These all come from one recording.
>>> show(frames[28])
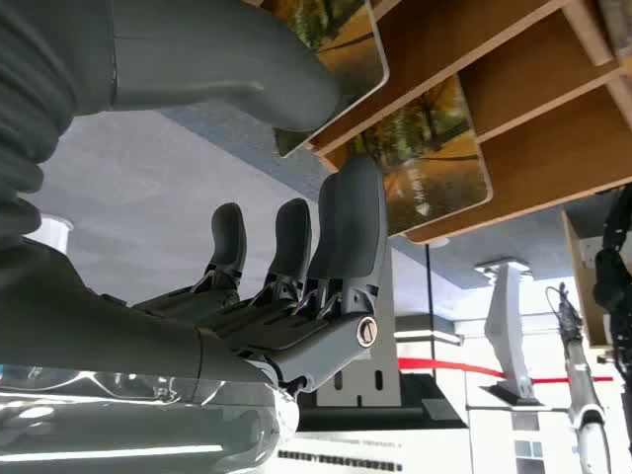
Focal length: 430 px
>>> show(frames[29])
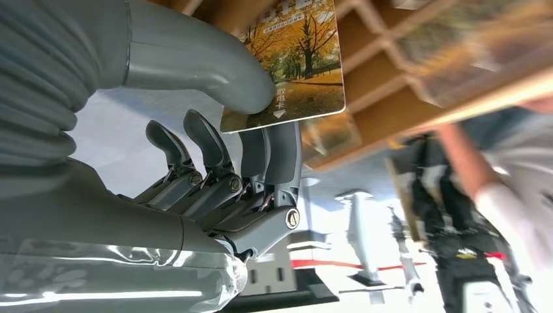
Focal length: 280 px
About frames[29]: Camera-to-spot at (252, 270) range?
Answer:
Around 32.5 inches.
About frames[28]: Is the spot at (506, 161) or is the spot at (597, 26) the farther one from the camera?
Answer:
The spot at (506, 161) is more distant.
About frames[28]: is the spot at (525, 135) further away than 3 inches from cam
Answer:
Yes.
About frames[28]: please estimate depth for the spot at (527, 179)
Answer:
5.6 inches or so.
